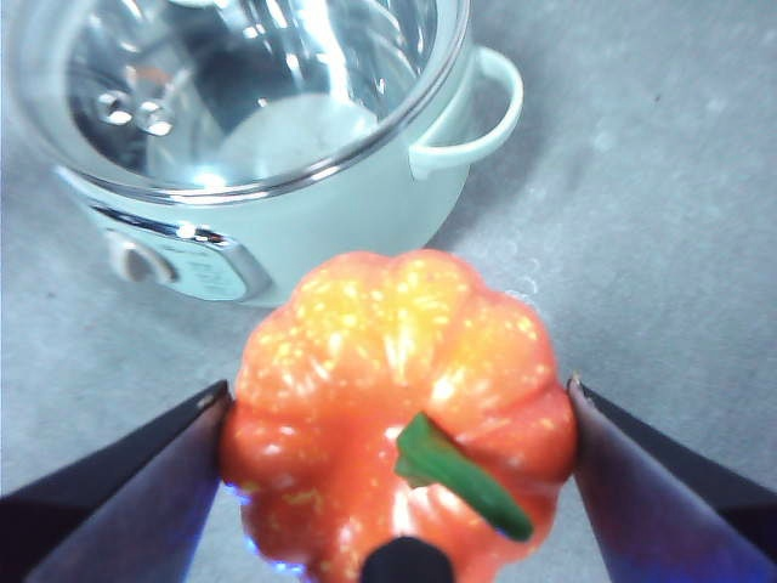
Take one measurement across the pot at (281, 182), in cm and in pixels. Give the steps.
True size: about 21.3 cm
Edge pixels: (55, 153), (491, 153)
Size in the image = 491 - 55 = 436 px
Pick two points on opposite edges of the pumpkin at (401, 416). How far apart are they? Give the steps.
True size: about 7.2 cm
Edge pixels: (230, 416), (572, 416)
Size in the image = 572 - 230 = 342 px
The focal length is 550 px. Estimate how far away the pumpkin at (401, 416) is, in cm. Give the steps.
Depth = focal length * true size / size in the image = 550 * 7.2 / 342 = 11.6 cm
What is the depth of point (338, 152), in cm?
24.5
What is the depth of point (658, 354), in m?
0.33
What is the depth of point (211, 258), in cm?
27.3
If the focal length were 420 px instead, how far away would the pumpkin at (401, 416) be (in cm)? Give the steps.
Depth = focal length * true size / size in the image = 420 * 7.2 / 342 = 8.8 cm
